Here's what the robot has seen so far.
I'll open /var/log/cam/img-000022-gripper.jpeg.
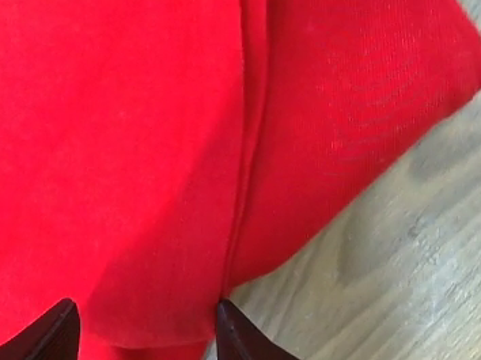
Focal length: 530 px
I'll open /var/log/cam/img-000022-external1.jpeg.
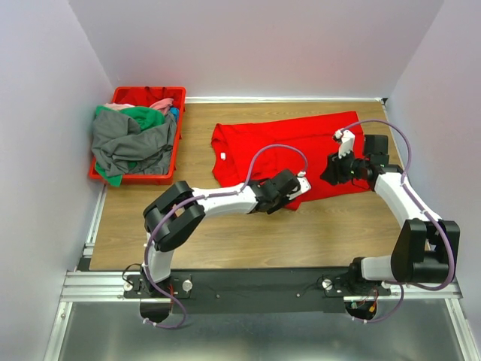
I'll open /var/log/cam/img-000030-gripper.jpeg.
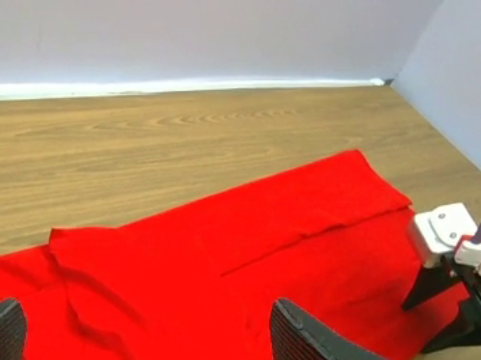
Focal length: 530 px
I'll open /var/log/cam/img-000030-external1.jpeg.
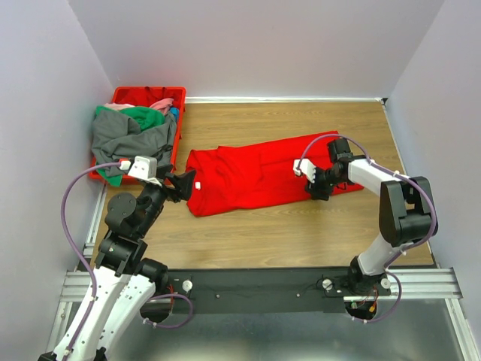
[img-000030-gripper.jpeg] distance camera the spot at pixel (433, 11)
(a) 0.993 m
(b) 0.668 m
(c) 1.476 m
a
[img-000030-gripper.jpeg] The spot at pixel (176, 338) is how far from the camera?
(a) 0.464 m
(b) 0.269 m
a
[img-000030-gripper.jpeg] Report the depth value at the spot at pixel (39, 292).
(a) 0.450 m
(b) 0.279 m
a
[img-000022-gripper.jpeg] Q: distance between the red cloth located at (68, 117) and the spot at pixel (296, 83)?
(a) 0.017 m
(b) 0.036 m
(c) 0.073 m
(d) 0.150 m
c
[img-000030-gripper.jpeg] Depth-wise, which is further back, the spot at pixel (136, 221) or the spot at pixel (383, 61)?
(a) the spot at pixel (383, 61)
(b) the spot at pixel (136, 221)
a
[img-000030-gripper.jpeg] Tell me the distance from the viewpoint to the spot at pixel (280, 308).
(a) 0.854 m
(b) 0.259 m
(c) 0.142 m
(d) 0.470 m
c
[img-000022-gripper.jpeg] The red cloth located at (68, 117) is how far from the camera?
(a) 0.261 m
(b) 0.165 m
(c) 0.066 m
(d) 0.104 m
b
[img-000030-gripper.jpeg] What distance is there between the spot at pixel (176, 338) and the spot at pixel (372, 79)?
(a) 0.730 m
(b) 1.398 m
a
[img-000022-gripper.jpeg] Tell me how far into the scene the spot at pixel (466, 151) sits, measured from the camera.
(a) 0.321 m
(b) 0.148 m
b
